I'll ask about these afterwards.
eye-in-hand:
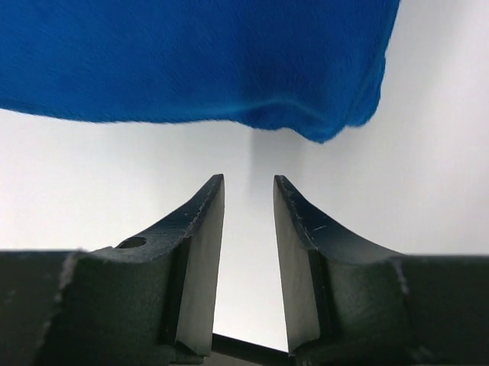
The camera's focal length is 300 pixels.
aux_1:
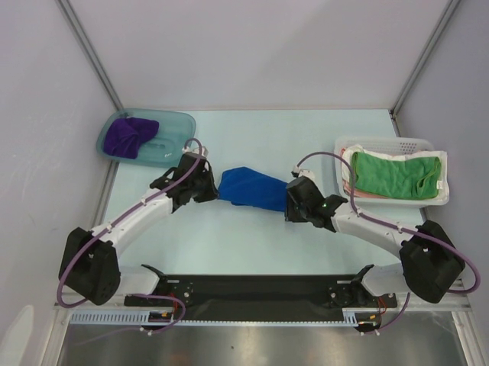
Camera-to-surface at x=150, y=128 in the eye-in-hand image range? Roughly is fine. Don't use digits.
Two hundred twenty millimetres.
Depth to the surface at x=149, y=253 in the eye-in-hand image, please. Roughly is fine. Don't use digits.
Sixty-five millimetres.
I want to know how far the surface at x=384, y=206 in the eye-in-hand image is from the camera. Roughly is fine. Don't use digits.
One hundred ninety-seven millimetres.
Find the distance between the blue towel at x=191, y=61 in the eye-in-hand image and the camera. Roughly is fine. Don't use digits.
One hundred twenty-five millimetres.
